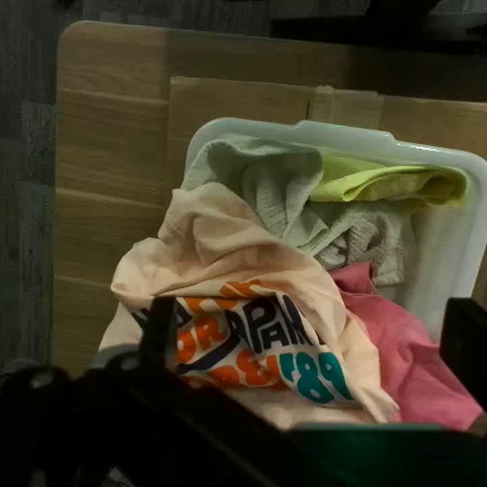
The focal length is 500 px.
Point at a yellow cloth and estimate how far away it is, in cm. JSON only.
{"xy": [358, 180], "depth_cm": 42.6}
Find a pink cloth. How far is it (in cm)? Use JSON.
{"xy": [421, 384], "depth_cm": 46.0}
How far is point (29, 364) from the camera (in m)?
1.871
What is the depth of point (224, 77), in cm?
77.1
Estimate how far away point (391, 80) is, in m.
0.733
